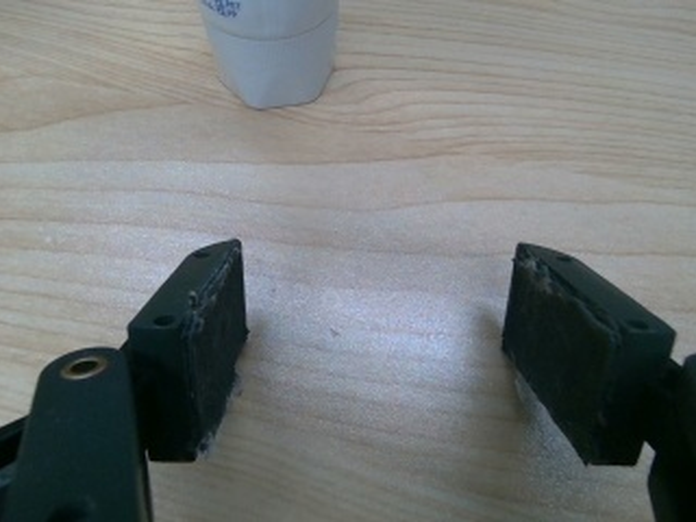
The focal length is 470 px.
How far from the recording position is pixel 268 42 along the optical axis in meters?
0.119

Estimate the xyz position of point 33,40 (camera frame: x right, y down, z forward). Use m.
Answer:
(-0.105, -0.074, 0.155)

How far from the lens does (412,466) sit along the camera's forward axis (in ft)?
0.313

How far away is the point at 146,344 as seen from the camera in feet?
0.209

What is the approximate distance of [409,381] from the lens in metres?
0.103

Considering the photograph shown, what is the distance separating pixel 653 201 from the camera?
12.9 cm

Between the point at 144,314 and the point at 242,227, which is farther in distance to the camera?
the point at 242,227

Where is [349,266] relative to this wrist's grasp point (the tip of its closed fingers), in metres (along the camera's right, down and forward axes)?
(-0.006, -0.005, 0.004)

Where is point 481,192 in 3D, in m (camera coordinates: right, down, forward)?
(0.036, -0.019, 0.128)

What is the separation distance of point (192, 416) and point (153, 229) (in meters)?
0.067

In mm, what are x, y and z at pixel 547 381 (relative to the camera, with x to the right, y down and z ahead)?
(34, 20, 81)

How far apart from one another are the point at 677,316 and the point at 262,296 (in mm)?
98

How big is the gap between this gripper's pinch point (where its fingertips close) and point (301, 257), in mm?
20

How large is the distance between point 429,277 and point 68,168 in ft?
0.336

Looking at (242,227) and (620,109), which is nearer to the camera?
(242,227)

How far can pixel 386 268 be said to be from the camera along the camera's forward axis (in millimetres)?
117

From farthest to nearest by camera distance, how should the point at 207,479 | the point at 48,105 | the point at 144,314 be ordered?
the point at 48,105, the point at 207,479, the point at 144,314

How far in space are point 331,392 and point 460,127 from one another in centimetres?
8.5

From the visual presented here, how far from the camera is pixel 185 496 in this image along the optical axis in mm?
91

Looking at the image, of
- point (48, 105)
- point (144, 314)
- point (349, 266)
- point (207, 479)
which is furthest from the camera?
point (48, 105)

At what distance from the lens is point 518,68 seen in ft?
0.500

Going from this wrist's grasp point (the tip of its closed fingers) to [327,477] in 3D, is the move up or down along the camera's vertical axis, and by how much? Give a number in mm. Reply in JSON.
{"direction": "down", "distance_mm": 37}

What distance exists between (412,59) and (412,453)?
11.9 cm

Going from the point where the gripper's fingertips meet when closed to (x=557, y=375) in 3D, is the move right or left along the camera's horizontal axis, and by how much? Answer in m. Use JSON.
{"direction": "right", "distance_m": 0.028}

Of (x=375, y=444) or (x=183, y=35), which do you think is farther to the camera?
(x=183, y=35)

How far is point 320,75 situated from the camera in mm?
136

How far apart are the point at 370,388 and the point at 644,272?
0.245 ft
